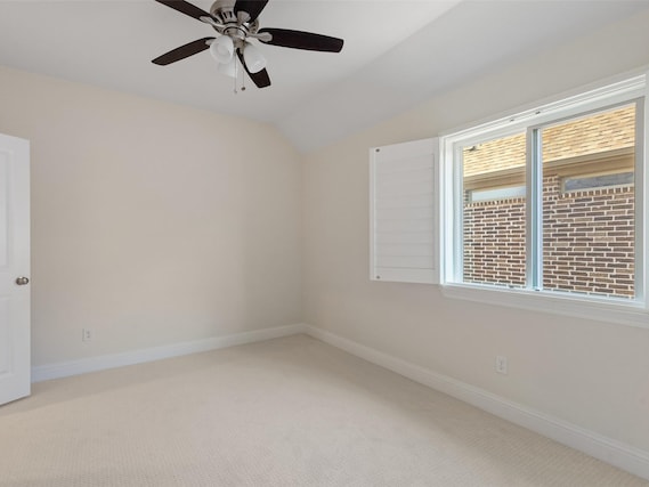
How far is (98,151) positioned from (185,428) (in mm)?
2682

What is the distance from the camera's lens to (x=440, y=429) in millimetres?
2198

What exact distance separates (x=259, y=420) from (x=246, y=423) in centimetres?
9

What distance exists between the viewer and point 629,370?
181cm

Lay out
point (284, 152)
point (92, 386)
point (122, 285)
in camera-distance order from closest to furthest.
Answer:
point (92, 386) → point (122, 285) → point (284, 152)

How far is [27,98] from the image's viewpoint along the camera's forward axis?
289 centimetres

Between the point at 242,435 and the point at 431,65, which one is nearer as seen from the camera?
the point at 242,435

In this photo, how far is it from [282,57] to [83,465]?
3.04 metres

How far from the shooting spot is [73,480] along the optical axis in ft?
5.53

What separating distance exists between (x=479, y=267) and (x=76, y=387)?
11.5ft

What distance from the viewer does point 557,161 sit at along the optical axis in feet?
7.25

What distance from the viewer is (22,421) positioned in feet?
7.37

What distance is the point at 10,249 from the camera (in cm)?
255

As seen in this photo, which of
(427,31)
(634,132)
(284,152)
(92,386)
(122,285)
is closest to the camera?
(634,132)

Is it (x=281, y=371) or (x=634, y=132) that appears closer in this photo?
(x=634, y=132)

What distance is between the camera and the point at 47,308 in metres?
2.97

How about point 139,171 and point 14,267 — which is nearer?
point 14,267

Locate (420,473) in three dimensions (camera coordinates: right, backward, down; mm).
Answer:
(509, -1775, 1226)

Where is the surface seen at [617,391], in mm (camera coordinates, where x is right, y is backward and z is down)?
(1614, -1855, 817)

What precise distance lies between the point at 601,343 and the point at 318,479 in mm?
1740

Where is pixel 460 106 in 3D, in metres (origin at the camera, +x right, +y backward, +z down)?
(1.06, -2.61, -1.07)

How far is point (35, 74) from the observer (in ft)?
9.55

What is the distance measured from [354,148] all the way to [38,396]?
3625 millimetres
